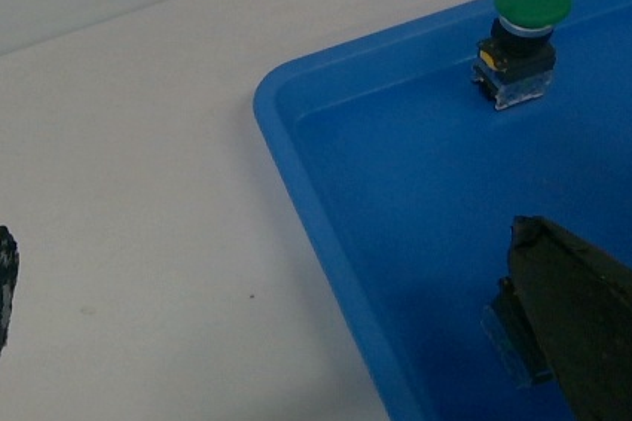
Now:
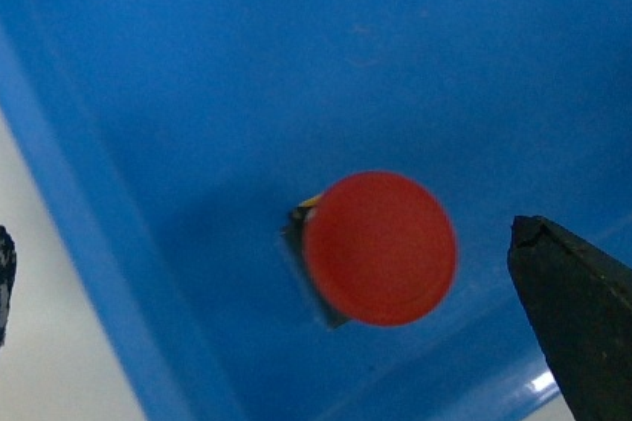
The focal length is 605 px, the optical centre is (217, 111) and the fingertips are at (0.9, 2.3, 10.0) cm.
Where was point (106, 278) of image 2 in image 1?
[367, 328]
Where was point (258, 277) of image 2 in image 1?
[466, 345]
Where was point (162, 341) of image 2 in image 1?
[407, 375]
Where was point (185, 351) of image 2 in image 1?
[418, 387]
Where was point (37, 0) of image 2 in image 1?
[306, 138]
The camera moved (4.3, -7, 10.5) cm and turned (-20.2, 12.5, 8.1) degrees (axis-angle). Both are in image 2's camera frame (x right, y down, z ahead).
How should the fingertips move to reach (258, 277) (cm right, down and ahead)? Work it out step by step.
In image 1: (466, 345)
Lens distortion: small
Corrected for the turn = (466, 345) rotated by (20.2, -12.5, -8.1) degrees = (324, 90)
Shift in y = 90 − 277 = -187 px
Pixels from centre = 90 − 111 = -21 px
Depth = (focal length × move down − pixels from centre × move ahead) ÷ shift = (605 × (-7) − (-21) × 10.5) ÷ (-187) = (-4235 − (-220.5)) ÷ (-187) = -4014.5 ÷ (-187) = 21.5 cm
Right of the camera = (x − centre x) × depth ÷ focal length = (258 − 217) × 21.5 ÷ 605 = 1.5 cm
Down from the camera = (y − centre y) × depth ÷ focal length = (277 − 111) × 21.5 ÷ 605 = 5.9 cm
Offset = (right, down, depth) − fingertips = (1.5, 5.9, 21.5) − (0.9, 2.3, 10.0) = (0.6, 3.6, 11.5) cm
Between the fingers? no
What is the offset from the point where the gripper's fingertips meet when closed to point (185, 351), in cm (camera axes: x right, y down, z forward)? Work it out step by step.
In image 1: (418, 387)
Lens distortion: small
Corrected for the turn = (418, 387) rotated by (20.2, -12.5, -8.1) degrees = (286, 132)
Shift in y = 132 − 351 = -219 px
Pixels from centre = 132 − 111 = 21 px
Depth = (focal length × move down − pixels from centre × move ahead) ÷ shift = (605 × (-7) − 21 × 10.5) ÷ (-219) = (-4235 − 220.5) ÷ (-219) = -4455.5 ÷ (-219) = 20.3 cm
Right of the camera = (x − centre x) × depth ÷ focal length = (185 − 217) × 20.3 ÷ 605 = -1.1 cm
Down from the camera = (y − centre y) × depth ÷ focal length = (351 − 111) × 20.3 ÷ 605 = 8.1 cm
Offset = (right, down, depth) − fingertips = (-1.1, 8.1, 20.3) − (0.9, 2.3, 10.0) = (-2.0, 5.8, 10.3) cm
Between the fingers? no
